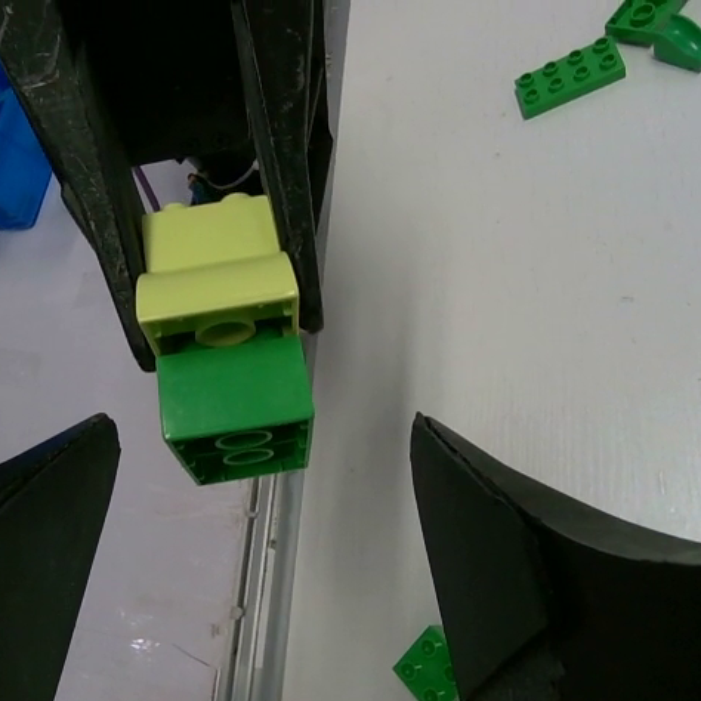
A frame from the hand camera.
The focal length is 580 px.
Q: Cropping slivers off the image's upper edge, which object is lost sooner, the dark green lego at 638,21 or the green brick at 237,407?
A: the dark green lego
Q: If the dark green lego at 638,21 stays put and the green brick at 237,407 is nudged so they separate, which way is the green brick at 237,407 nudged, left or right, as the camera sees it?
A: left
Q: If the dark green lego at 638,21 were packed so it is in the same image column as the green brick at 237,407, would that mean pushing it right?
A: no
